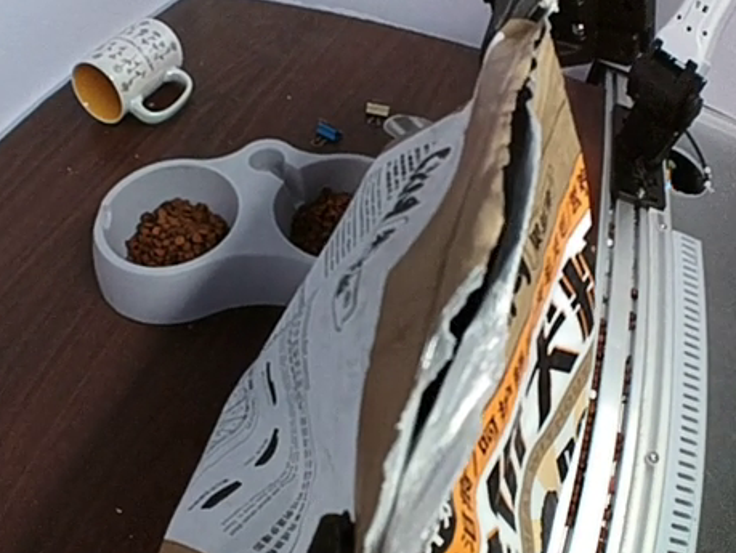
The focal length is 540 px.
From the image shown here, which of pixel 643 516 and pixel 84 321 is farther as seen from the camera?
pixel 84 321

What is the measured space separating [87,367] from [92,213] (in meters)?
0.18

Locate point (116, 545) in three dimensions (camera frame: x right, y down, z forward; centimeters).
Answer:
(-17.3, 18.9, 31.6)

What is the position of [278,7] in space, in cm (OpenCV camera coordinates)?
(-14.3, -43.3, 78.8)

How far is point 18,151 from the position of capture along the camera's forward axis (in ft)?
1.79

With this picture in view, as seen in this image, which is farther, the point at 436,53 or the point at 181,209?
the point at 436,53

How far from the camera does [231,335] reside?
1.401ft

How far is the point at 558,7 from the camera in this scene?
23.0 cm

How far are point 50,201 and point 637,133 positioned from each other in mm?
668

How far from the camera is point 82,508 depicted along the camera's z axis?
0.33 m

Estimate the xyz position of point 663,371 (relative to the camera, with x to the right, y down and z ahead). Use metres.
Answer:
(0.266, 0.086, 0.434)

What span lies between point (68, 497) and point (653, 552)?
43.7cm

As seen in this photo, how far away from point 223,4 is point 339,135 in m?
0.41

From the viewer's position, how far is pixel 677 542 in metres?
0.34

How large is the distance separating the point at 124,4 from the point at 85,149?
0.33m

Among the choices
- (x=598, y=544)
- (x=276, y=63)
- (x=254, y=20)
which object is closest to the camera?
(x=598, y=544)

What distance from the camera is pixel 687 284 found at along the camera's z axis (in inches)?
19.60

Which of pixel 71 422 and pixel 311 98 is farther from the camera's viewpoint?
pixel 311 98

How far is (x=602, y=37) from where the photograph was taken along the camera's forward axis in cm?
25.7

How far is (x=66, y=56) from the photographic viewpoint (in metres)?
0.65

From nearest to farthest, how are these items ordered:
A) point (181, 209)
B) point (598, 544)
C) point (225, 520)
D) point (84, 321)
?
point (225, 520) < point (598, 544) < point (84, 321) < point (181, 209)

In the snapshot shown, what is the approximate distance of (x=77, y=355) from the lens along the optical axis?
0.40 meters

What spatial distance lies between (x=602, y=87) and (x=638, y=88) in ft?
0.69
